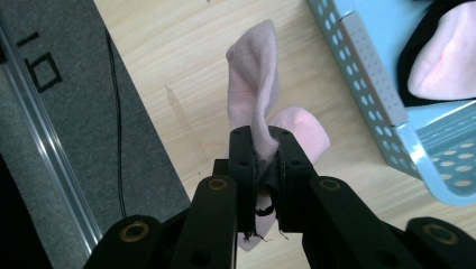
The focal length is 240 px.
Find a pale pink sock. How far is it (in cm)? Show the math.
Location: (441, 80)
Opposite edges: (442, 16), (442, 99)
Span in pixels = 99 - 16 = 83 px
Physical span ≈ 7.0 cm
Depth = focal length * physical span / span in pixels = 240 * 7.0 / 83 = 20.2 cm
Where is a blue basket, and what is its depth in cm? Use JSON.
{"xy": [423, 159], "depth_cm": 15.9}
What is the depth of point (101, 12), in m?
0.255
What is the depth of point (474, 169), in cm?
17.9
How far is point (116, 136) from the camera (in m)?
0.906
